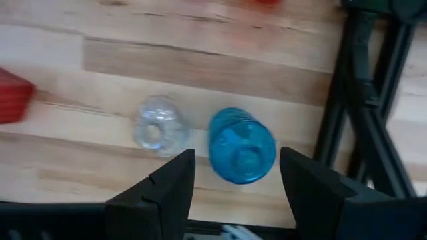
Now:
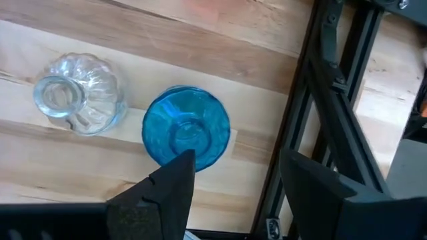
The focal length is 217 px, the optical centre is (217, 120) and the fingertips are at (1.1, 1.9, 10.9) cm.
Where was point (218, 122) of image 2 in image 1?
[266, 144]
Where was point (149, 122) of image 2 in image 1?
[215, 147]
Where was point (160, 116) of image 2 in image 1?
[224, 143]
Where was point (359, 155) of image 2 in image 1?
[389, 165]
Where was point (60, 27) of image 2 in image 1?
[136, 72]
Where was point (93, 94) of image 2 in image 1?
[170, 127]
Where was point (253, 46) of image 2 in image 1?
[290, 68]
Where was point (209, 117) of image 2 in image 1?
[259, 142]
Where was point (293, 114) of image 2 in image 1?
[330, 125]
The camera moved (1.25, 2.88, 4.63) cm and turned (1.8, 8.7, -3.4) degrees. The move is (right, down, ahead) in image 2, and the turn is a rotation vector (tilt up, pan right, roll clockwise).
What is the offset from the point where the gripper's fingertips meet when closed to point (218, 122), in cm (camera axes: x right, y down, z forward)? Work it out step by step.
Same point in image 1: (266, 144)
Lens distortion: small
With the camera's turn undone = (266, 144) rotated by (-1.8, -8.7, 3.4) degrees = (231, 152)
Disparity in y = 152 - 122 = 30 px
Pixels from centre = 152 - 120 = 32 px
Depth = (focal length × move down - pixels from centre × move ahead) / disparity = (217 × 2.88 - 32 × 4.63) / 30 = (624.96 - 148.16) / 30 = 476.8 / 30 = 15.9 cm
Right of the camera = (x - centre x) × depth / focal length = (218 - 217) × 15.9 / 217 = 0.1 cm
Down from the camera = (y - centre y) × depth / focal length = (122 - 120) × 15.9 / 217 = 0.1 cm
Offset = (right, down, depth) - fingertips = (0.1, 0.1, 15.9) - (1.1, 1.9, 10.9) = (-1.0, -1.8, 5.0) cm
Between the fingers? no
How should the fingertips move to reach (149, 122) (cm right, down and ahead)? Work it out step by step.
Same point in image 1: (215, 147)
Lens distortion: small
With the camera's turn undone = (215, 147) rotated by (-1.8, -8.7, 3.4) degrees = (180, 153)
Disparity in x = 180 - 149 = 31 px
Pixels from centre = 180 - 217 = -37 px
Depth = (focal length × move right - pixels from centre × move ahead) / disparity = (217 × 1.25 - (-37) × 4.63) / 31 = (271.25 - (-171.31)) / 31 = 442.56 / 31 = 14.3 cm
Right of the camera = (x - centre x) × depth / focal length = (149 - 217) × 14.3 / 217 = -4.5 cm
Down from the camera = (y - centre y) × depth / focal length = (122 - 120) × 14.3 / 217 = 0.1 cm
Offset = (right, down, depth) - fingertips = (-4.5, 0.1, 14.3) - (1.1, 1.9, 10.9) = (-5.6, -1.8, 3.4) cm
Between the fingers? no
